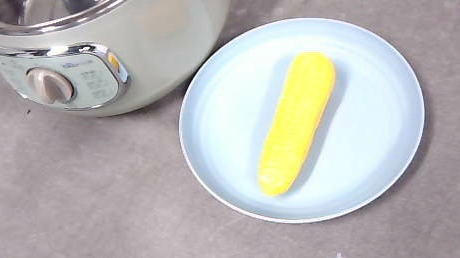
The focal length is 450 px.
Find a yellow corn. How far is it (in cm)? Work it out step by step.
Pixel: (296, 120)
Edges: (271, 196), (319, 53)
Apparent size = √((319 − 271)² + (196 − 53)²) = 151 px
Actual size ≈ 13.0 cm
Depth = focal length × actual size ÷ apparent size = 450 × 13.0 ÷ 151 = 38.7 cm
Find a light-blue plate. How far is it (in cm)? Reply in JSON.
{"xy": [214, 122], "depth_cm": 42.0}
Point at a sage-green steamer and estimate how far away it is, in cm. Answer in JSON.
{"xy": [156, 22], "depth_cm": 36.1}
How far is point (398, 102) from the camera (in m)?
0.380
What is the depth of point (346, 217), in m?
0.361
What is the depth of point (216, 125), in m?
0.419
